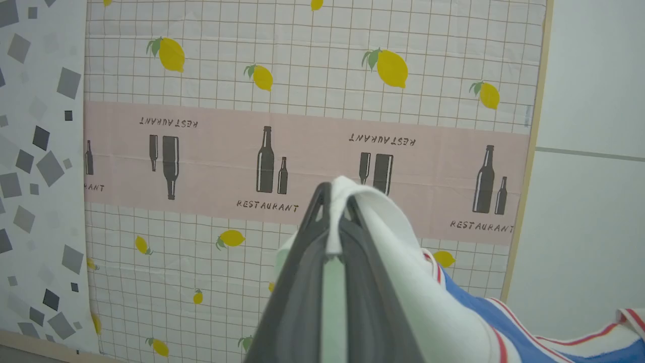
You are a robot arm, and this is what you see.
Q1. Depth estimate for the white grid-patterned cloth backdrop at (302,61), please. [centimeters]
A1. 63.6 centimeters

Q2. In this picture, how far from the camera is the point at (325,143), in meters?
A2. 0.657 meters

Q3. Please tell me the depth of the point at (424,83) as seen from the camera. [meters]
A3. 0.631 meters

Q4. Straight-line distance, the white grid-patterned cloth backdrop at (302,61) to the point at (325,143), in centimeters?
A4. 22.0 centimeters

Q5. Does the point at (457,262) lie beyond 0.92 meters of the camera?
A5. no

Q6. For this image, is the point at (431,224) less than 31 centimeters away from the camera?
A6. no

